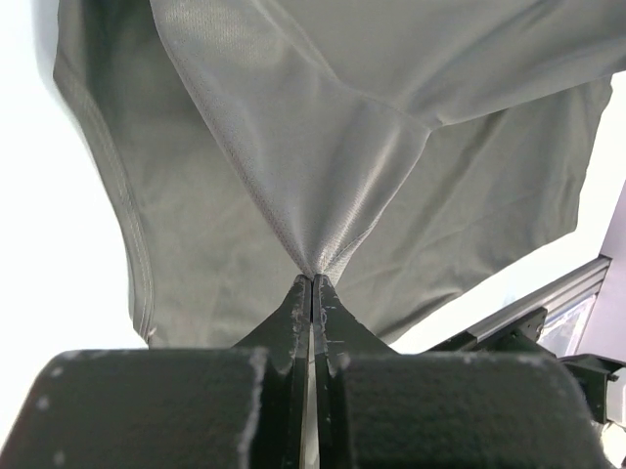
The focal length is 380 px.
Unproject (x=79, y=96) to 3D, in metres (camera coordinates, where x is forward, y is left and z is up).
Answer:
(0.193, 0.121, 0.072)

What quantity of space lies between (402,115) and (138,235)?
207mm

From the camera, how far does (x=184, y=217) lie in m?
0.244

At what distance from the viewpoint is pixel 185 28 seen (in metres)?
0.190

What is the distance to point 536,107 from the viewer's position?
40.4cm

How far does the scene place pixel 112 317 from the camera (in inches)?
9.82

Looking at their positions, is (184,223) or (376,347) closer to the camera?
(376,347)

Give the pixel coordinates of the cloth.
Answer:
[322,165]

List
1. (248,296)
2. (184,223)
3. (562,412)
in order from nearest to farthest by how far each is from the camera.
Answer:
(562,412)
(184,223)
(248,296)

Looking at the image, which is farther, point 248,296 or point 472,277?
point 472,277

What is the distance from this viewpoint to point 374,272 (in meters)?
0.366

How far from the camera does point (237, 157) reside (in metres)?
0.182

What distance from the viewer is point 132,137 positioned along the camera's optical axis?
0.211 m

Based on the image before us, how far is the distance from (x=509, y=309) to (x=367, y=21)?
47.2cm

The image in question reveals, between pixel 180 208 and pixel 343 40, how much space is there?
15.7 centimetres

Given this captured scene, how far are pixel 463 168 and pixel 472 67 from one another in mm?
93

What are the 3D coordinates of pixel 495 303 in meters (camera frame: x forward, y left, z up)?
(0.537, -0.253, -0.093)

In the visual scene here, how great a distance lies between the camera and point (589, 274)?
0.679 metres
